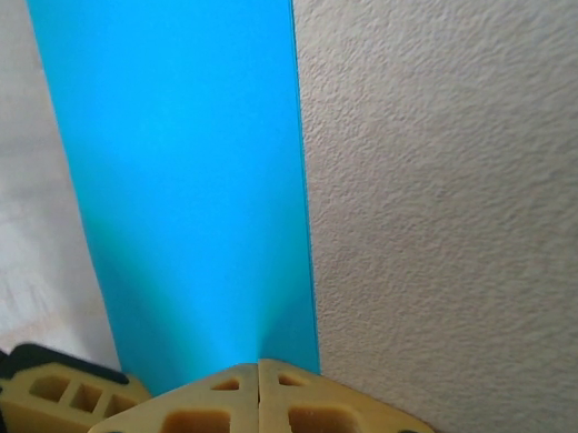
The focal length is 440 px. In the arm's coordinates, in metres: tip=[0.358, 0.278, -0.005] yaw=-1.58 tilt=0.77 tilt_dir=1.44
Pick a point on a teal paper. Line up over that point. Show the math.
Teal paper: at (169, 53)
Going straight down, the gripper lands at: (265, 380)
Offset right in the image: about -0.019 m
Offset up in the image: about 0.065 m
Image right, in the arm's axes = (cos(yaw), sin(yaw)) = (cos(-1.58), sin(-1.58)) = (-0.009, -1.000)
Image up, in the arm's axes = (-sin(yaw), cos(yaw)) = (1.000, -0.009)
Move = offset right * image right + offset up * image up = -0.019 * (-0.009, -1.000) + 0.065 * (1.000, -0.009) = (0.065, 0.018) m
New position = tip + move = (0.358, 0.278) + (0.065, 0.018) = (0.423, 0.296) m
Length of the move = sqrt(0.065^2 + 0.018^2) = 0.067 m
Already lined up (within 0.02 m)? 0.067 >= 0.02, so no
